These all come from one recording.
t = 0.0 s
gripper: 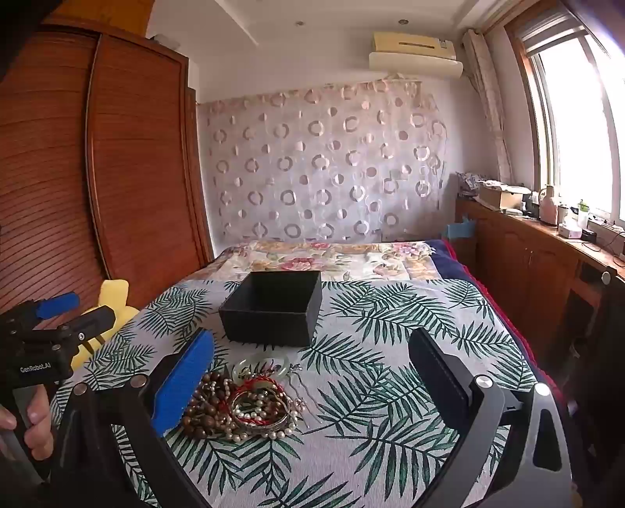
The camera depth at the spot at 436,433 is 0.5 feet.
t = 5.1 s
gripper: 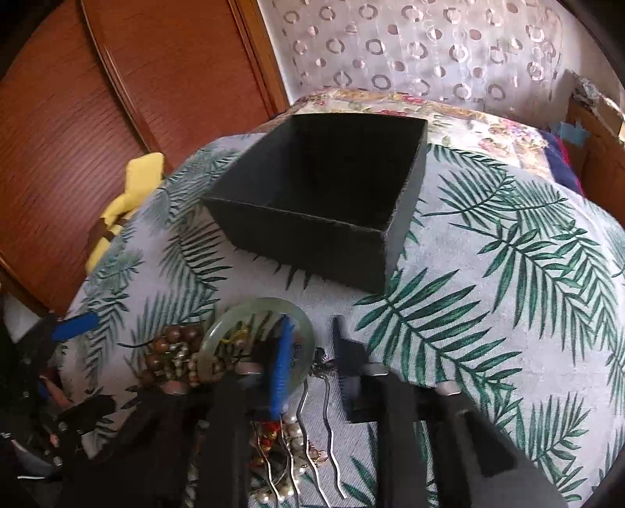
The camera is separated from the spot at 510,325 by 0.3 feet.
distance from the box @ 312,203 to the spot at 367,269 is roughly 0.3 feet
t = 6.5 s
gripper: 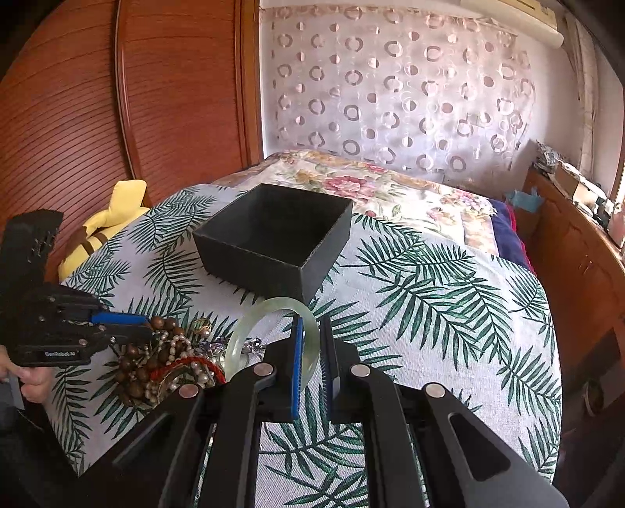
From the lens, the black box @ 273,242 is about 1.0 feet away.
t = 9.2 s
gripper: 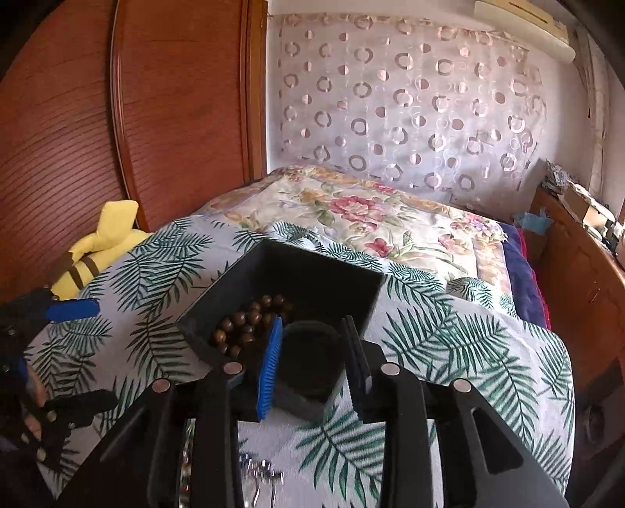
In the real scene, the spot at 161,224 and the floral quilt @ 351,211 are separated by 2.8 feet, point to point.
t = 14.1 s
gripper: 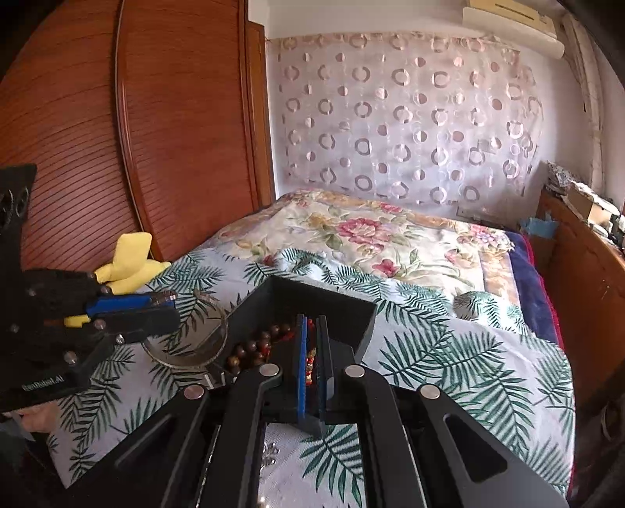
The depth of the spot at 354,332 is 0.8 feet.
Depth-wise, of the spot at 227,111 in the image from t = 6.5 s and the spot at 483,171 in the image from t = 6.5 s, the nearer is the spot at 227,111 in the image from t = 6.5 s.
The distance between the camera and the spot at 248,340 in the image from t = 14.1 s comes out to 0.8 feet.
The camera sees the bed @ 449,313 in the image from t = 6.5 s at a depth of 0.7 feet.
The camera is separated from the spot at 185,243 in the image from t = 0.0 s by 4.3 feet.
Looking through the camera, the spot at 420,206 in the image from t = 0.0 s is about 6.6 feet away.
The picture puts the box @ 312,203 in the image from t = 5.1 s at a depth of 0.7 feet.
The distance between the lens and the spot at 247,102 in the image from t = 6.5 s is 3.7 feet.
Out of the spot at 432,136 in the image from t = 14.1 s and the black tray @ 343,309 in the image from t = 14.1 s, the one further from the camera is the spot at 432,136 in the image from t = 14.1 s.
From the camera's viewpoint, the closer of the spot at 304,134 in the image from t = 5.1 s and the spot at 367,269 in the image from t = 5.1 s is the spot at 367,269 in the image from t = 5.1 s.
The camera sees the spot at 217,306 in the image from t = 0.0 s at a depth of 1.4 feet.
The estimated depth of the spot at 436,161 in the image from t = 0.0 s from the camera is 6.0 feet.
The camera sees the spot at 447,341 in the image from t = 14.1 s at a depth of 0.8 feet.
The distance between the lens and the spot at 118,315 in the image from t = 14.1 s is 0.3 feet.
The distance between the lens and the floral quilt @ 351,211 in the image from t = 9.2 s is 3.4 feet.
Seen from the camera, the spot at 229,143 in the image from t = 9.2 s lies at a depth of 3.6 feet.
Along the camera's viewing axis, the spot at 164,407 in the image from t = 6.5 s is 0.2 feet out.
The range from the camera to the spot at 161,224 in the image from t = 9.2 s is 2.9 feet.
